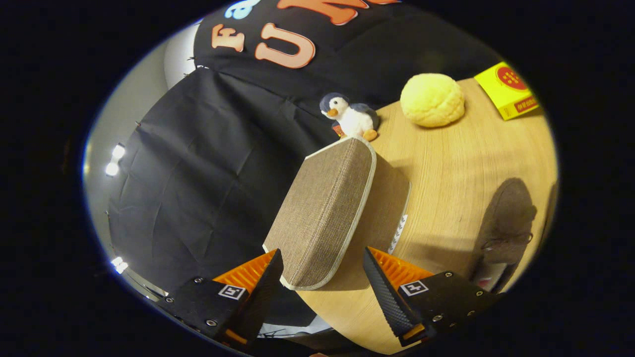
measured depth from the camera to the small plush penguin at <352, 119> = 48 cm
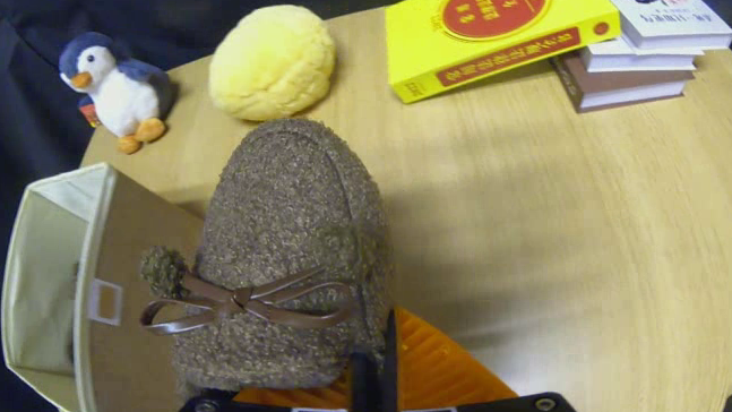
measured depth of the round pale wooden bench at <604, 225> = 29 cm
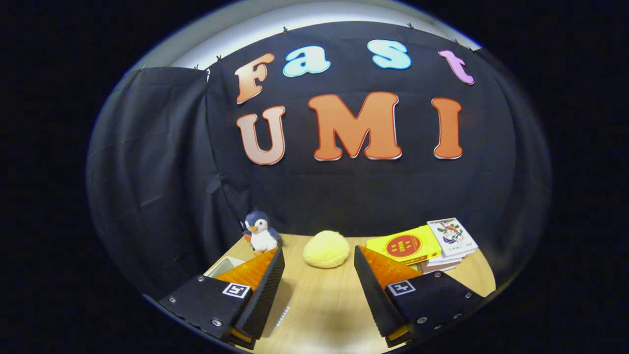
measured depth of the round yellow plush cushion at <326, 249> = 50 cm
